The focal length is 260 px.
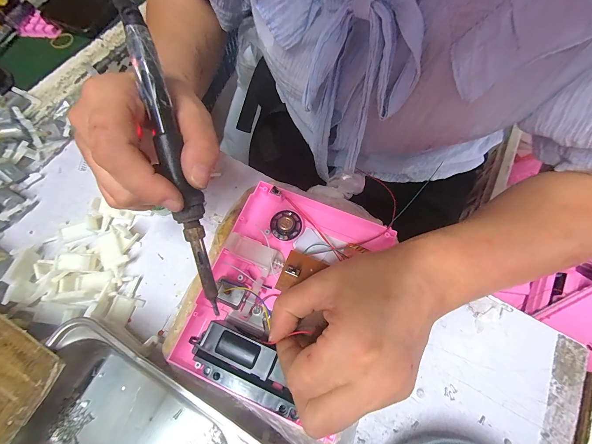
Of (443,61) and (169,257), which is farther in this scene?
(169,257)

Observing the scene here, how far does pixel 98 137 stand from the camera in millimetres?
130

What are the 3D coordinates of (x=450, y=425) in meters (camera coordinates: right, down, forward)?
(0.126, 0.166, 0.214)

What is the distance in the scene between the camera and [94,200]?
0.884 feet

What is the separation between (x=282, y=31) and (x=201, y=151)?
132mm

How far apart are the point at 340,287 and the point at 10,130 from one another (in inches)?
15.22

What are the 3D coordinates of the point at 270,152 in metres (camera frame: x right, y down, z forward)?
(-0.039, -0.107, 0.401)

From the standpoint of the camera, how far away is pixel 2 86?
34.2cm

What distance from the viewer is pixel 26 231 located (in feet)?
0.901

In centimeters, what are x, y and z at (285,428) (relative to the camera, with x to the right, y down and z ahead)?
(-0.8, 14.7, 18.6)

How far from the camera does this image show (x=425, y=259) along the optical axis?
6.72 inches

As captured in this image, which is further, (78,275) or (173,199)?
(78,275)

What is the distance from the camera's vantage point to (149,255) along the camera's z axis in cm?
26.6

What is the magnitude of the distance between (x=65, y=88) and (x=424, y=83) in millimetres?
412

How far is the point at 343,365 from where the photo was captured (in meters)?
0.132

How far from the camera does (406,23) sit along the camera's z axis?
0.173m

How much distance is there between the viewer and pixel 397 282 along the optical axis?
15.8 cm

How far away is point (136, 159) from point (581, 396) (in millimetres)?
379

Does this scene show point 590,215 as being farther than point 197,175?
Yes

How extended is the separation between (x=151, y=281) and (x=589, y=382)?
0.398 m

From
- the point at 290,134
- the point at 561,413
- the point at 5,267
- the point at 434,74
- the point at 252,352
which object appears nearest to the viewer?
the point at 252,352

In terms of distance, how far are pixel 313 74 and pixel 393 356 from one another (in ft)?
0.663

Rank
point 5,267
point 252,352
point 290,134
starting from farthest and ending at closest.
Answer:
point 290,134 → point 5,267 → point 252,352
